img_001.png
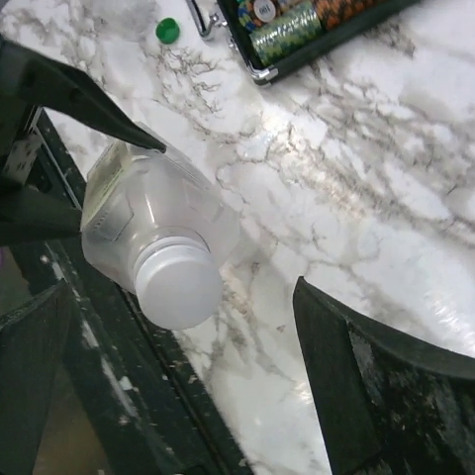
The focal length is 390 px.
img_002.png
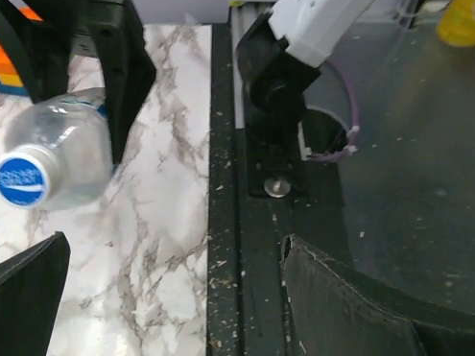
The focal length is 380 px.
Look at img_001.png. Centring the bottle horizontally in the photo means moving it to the right.
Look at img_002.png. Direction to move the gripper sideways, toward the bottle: left.
